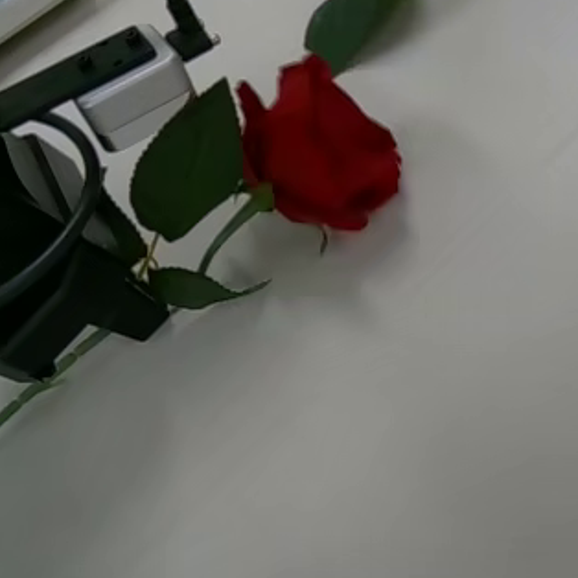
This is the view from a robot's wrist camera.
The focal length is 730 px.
Would sliding the rose at (315, 151) a little leftward in the image bring it nearer to the broad serrated leaf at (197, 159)?
Answer: yes
To shift a digital zoom from framing the rose at (315, 151) to framing the broad serrated leaf, which horizontal direction must the view pan in the image, right or left?
Answer: left
